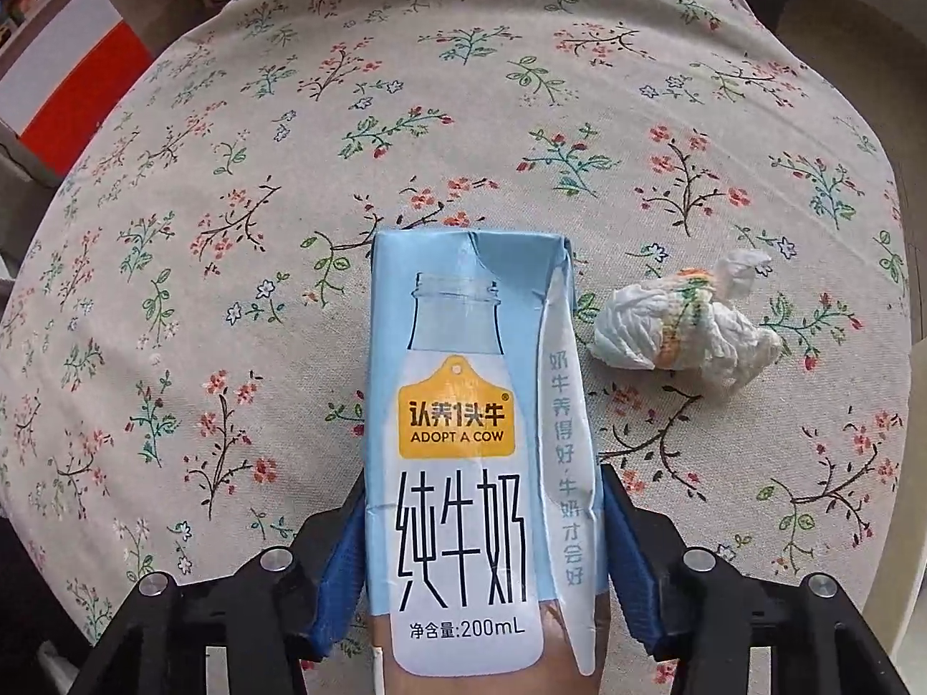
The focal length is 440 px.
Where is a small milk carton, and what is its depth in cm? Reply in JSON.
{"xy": [488, 598], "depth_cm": 8.5}
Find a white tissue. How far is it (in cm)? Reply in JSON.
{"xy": [679, 320], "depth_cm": 12.0}
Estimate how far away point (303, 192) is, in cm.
17.6
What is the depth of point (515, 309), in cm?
10.4
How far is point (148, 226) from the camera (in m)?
0.187
